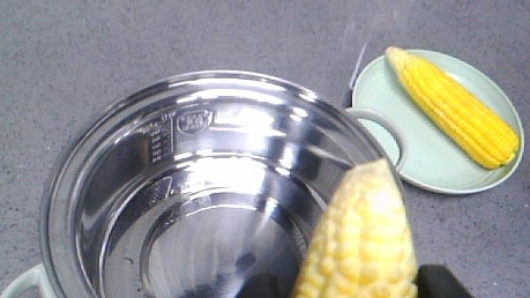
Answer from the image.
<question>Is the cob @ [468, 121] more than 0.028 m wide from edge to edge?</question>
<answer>Yep.</answer>
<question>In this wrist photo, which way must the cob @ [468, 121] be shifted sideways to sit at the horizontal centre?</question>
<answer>Left.</answer>
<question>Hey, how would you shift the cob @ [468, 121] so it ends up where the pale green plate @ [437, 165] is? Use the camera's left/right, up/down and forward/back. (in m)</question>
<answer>Left 0.032 m, down 0.046 m, forward 0.005 m.</answer>
